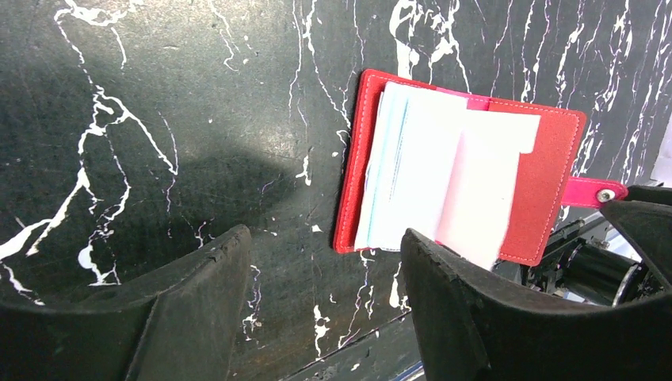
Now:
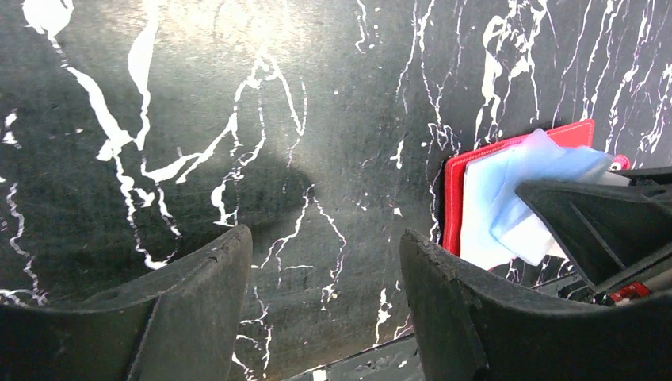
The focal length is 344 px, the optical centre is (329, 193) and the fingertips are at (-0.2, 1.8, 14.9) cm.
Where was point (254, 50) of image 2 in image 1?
[89, 93]
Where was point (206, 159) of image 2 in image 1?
[58, 223]
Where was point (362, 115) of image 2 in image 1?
[250, 139]
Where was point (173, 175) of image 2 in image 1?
[19, 249]
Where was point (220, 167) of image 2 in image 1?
[80, 228]
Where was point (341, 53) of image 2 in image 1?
[207, 76]
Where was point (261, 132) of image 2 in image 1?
[124, 181]
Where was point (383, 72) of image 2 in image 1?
[267, 87]
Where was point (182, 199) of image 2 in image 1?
[40, 271]
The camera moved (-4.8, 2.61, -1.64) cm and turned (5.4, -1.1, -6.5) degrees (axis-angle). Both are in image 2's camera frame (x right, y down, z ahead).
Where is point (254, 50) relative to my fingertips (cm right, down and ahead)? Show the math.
In image 1: (89, 93)
Lens distortion: small
With the camera's turn undone = (89, 93) rotated by (-5.4, 1.1, 6.5) degrees = (115, 103)
Shift in x = 115 − 254 = -139 px
Pixels from centre = 115 − 329 = -214 px
Depth = (focal length × move right − pixels from centre × move ahead) / shift = (344 × (-4.8) − (-214) × (-1.64)) / (-139) = (-1651.2 − 350.96) / (-139) = -2002.16 / (-139) = 14.4 cm
Right of the camera = (x − centre x) × depth / focal length = (254 − 329) × 14.4 / 344 = -3.1 cm
Down from the camera = (y − centre y) × depth / focal length = (50 − 193) × 14.4 / 344 = -6.0 cm
From the fingertips = (right, down, depth) − fingertips = (-3.1, -6.0, 14.4) − (-0.2, 1.8, 14.9) = (-2.9, -7.8, -0.5) cm
If I closed now, would that point be between the fingertips? no
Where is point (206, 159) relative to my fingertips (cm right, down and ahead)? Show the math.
In image 1: (58, 223)
Lens distortion: small
With the camera's turn undone = (58, 223) rotated by (-5.4, 1.1, 6.5) degrees = (63, 225)
Shift in x = 63 − 206 = -143 px
Pixels from centre = 63 − 329 = -266 px
Depth = (focal length × move right − pixels from centre × move ahead) / shift = (344 × (-4.8) − (-266) × (-1.64)) / (-143) = (-1651.2 − 436.24) / (-143) = -2087.44 / (-143) = 14.6 cm
Right of the camera = (x − centre x) × depth / focal length = (206 − 329) × 14.6 / 344 = -5.2 cm
Down from the camera = (y − centre y) × depth / focal length = (159 − 193) × 14.6 / 344 = -1.4 cm
From the fingertips = (right, down, depth) − fingertips = (-5.2, -1.4, 14.6) − (-0.2, 1.8, 14.9) = (-5.0, -3.2, -0.3) cm
If I closed now, would that point be between the fingertips? no
